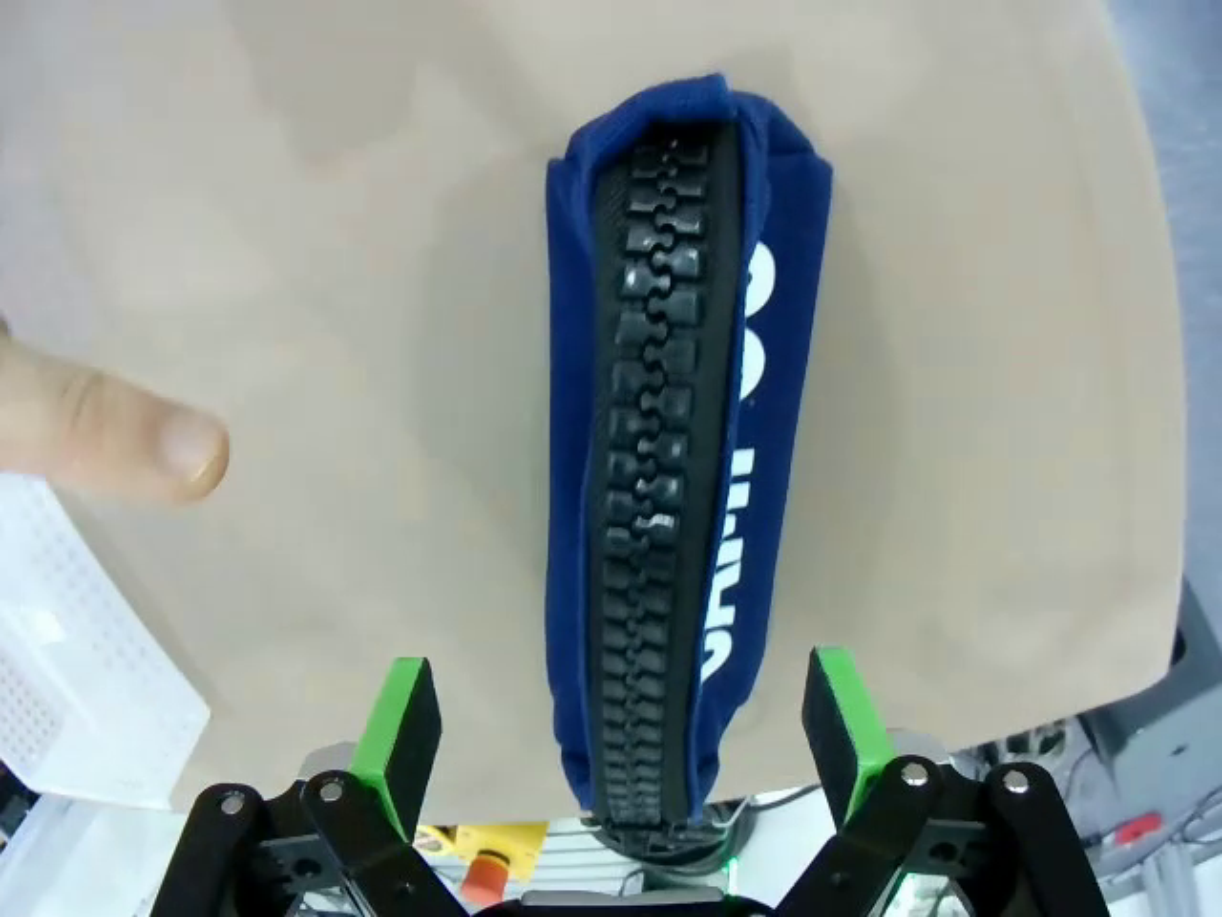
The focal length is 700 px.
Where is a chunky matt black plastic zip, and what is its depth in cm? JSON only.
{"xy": [669, 209], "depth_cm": 11.3}
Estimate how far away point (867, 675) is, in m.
0.264
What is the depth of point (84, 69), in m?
0.184
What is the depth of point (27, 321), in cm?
24.7
